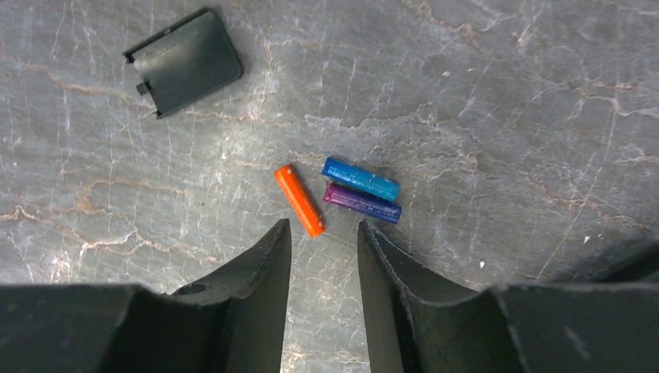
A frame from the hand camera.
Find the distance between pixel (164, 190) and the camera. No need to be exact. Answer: approximately 20 centimeters
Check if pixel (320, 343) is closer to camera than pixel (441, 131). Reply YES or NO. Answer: NO
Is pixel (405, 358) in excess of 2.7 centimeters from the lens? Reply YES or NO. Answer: YES
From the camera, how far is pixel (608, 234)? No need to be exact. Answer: approximately 18 centimeters
